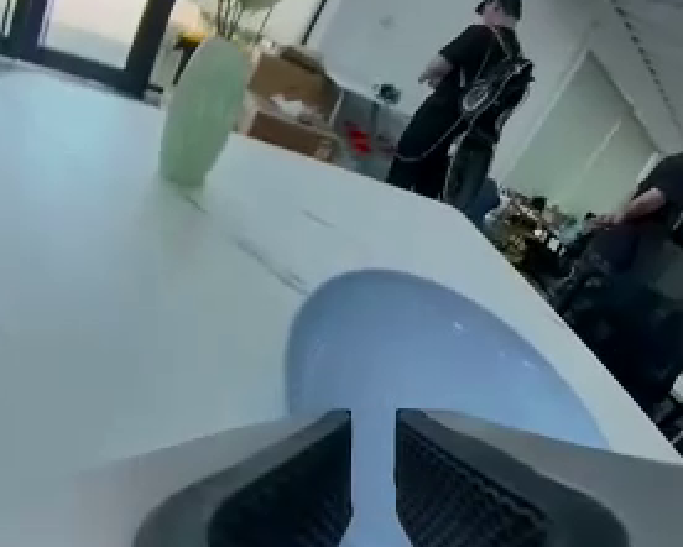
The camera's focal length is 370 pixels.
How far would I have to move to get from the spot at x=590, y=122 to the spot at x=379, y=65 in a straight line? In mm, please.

2923mm

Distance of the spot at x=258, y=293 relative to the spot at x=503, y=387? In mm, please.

205mm

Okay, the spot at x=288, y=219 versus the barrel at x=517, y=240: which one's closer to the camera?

I can't see the barrel here.

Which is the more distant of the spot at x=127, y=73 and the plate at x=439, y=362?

the spot at x=127, y=73

